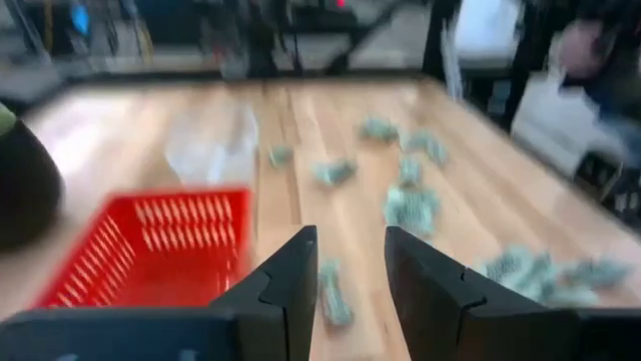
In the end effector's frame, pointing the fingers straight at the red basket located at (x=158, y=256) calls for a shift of 5.5 inches left and 3.4 inches down.
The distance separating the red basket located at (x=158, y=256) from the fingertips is 8.1 inches.
